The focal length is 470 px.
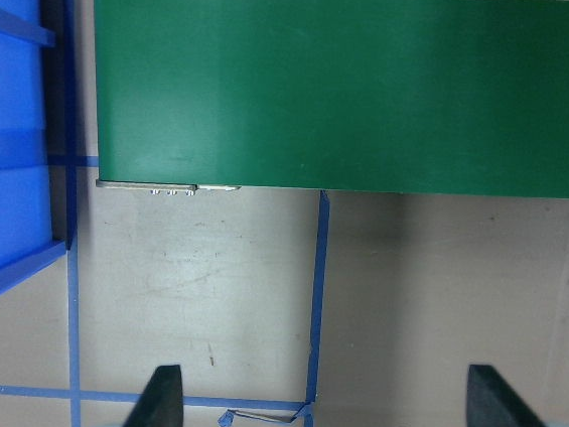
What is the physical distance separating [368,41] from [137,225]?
26.8cm

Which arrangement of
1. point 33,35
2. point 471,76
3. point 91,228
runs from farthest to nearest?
point 91,228
point 33,35
point 471,76

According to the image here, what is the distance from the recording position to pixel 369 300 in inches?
18.17

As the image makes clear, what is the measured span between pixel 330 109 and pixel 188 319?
25.2 centimetres

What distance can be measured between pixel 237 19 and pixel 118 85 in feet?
0.341

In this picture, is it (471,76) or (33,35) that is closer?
(471,76)

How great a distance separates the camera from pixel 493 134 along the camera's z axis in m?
0.362

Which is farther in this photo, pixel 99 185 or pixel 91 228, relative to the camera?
pixel 91 228

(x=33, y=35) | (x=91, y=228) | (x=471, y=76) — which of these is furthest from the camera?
(x=91, y=228)

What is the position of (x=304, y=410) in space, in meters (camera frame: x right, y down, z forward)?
(0.021, 0.202, 0.482)

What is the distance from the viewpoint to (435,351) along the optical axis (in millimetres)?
470

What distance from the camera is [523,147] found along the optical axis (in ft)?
1.191

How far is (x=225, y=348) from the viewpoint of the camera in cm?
47.2

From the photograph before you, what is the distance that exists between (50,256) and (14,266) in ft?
0.173

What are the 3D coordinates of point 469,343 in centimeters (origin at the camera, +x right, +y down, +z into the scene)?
(18.6, 13.1, 46.8)

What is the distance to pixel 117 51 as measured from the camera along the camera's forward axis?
0.356 metres

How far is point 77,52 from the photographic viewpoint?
0.423m

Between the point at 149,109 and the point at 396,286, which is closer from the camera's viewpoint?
the point at 149,109

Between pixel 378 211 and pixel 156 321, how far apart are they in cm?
24.4

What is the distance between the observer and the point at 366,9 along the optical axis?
13.71 inches

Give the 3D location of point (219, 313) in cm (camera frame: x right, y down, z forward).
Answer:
(-6.5, 9.9, 46.6)

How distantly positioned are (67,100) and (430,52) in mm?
320

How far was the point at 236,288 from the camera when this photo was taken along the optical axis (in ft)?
1.513
